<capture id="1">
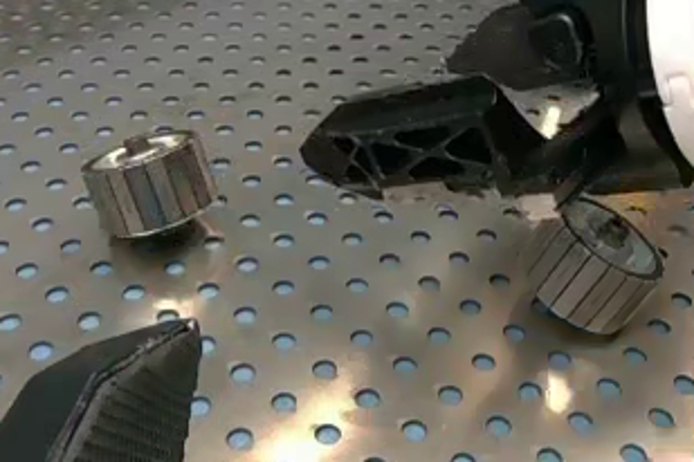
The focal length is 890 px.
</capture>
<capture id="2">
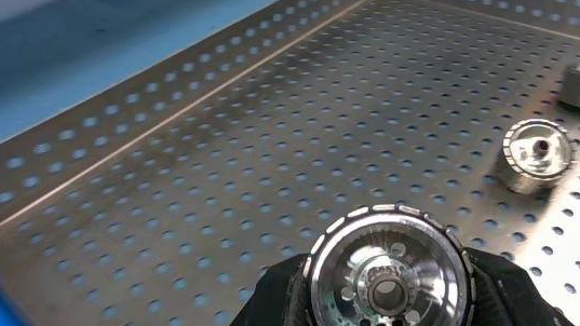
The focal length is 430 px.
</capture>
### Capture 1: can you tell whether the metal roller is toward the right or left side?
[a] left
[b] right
[a] left

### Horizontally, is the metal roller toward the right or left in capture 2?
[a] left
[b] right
[b] right

